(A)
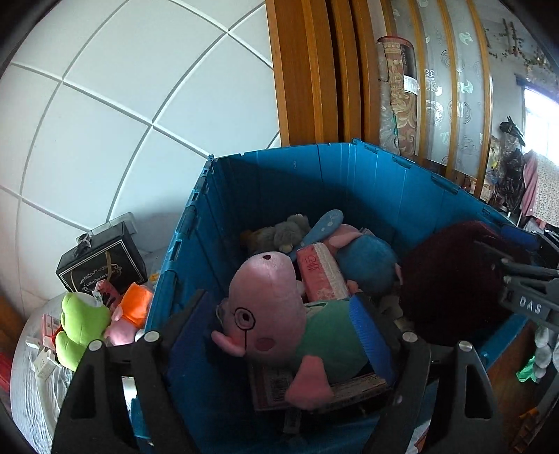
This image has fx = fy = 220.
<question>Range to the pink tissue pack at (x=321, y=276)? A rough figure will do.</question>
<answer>approx. 28 centimetres</answer>
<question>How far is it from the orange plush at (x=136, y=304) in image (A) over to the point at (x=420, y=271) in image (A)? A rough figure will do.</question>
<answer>approx. 53 centimetres</answer>
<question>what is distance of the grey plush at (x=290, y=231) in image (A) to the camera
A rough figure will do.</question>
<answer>approx. 39 centimetres</answer>
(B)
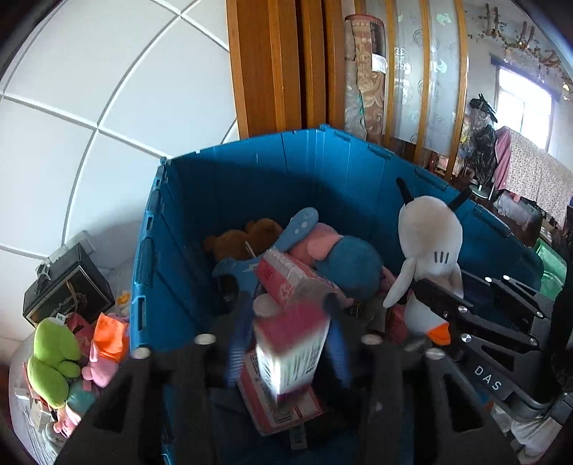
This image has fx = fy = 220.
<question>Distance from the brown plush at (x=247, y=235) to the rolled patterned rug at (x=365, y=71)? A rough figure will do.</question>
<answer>approx. 95 centimetres</answer>
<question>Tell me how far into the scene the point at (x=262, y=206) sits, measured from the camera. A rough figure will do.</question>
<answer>approx. 55 centimetres</answer>
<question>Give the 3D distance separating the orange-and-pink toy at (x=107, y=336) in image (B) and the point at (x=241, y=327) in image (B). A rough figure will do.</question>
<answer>approx. 43 centimetres</answer>
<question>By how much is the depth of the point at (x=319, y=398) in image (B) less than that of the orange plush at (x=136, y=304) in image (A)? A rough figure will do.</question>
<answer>17 centimetres</answer>
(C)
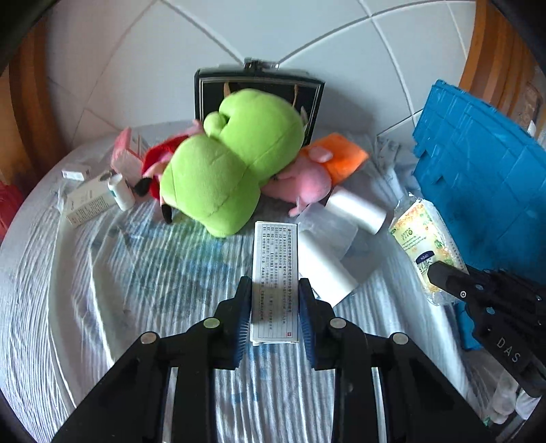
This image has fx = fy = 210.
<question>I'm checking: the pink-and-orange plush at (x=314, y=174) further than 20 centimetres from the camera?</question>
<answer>yes</answer>
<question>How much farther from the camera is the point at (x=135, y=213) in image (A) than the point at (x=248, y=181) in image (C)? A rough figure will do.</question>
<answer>37 centimetres</answer>
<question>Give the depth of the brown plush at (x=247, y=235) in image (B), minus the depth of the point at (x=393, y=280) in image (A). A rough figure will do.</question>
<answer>21 centimetres</answer>
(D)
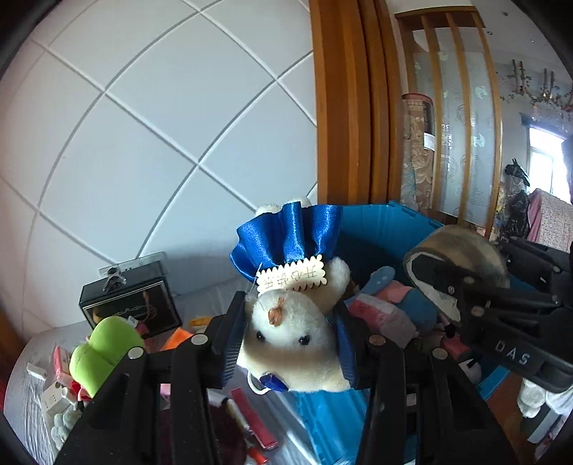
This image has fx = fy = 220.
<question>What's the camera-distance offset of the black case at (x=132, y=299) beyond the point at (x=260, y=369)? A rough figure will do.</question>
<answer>approx. 35 centimetres</answer>
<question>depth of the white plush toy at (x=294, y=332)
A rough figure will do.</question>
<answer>approx. 9 centimetres</answer>
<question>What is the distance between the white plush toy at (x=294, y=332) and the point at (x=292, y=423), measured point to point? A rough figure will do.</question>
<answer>approx. 36 centimetres</answer>
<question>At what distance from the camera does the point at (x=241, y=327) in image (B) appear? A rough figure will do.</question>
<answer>approx. 9 centimetres</answer>
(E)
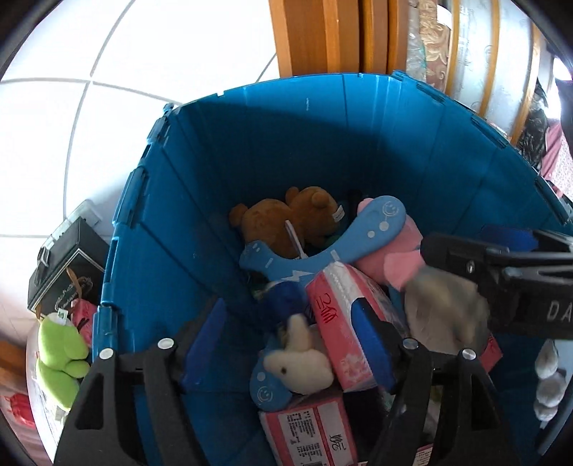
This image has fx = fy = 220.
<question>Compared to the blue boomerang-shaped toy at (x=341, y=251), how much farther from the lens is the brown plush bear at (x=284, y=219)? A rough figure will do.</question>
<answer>approx. 12 centimetres</answer>
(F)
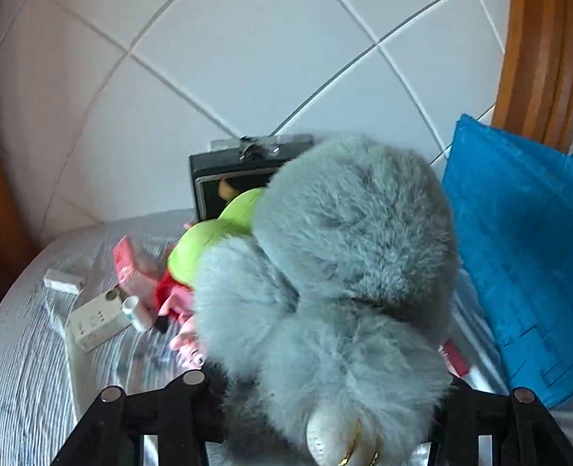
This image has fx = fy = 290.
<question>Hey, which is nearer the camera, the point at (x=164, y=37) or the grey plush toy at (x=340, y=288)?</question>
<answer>the grey plush toy at (x=340, y=288)</answer>
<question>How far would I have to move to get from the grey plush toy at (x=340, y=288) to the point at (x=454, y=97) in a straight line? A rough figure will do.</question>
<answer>approx. 89 centimetres</answer>
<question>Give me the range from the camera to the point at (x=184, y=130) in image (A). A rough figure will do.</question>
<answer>approx. 58 centimetres</answer>
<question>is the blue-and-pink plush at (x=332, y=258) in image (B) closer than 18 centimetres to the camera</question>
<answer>no</answer>
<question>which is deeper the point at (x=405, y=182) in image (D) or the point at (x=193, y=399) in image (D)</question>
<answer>the point at (x=405, y=182) in image (D)</answer>
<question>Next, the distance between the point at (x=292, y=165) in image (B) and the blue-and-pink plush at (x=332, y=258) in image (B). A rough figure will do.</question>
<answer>approx. 31 centimetres</answer>
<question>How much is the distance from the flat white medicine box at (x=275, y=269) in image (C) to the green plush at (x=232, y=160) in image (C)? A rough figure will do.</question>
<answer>approx. 15 centimetres</answer>
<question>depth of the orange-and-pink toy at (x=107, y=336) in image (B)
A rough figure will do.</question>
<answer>approx. 30 centimetres</answer>
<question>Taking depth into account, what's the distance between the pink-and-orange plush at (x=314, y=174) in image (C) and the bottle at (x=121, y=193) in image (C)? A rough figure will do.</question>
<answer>approx. 30 centimetres</answer>
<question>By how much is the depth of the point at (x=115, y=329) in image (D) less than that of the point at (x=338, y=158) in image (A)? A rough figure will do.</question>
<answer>23 centimetres</answer>
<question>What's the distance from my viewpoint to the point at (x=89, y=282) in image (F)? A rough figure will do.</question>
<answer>approx. 50 centimetres</answer>
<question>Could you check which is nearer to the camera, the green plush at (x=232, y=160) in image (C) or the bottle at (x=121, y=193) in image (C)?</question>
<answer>the green plush</answer>
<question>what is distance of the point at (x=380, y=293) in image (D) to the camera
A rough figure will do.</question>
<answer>approx. 41 centimetres</answer>
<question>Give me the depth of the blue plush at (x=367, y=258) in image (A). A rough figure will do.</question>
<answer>approx. 29 centimetres</answer>
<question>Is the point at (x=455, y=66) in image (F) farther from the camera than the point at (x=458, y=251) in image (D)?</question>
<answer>yes</answer>
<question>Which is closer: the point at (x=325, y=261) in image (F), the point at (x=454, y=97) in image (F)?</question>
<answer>the point at (x=325, y=261) in image (F)</answer>
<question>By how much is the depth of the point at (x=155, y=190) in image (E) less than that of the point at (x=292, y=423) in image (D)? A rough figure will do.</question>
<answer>15 centimetres</answer>
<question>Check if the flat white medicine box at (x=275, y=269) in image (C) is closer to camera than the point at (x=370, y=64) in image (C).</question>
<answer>yes</answer>
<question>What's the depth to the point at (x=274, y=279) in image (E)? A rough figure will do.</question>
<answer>approx. 27 centimetres</answer>
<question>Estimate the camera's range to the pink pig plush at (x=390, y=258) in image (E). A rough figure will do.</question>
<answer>approx. 20 centimetres</answer>
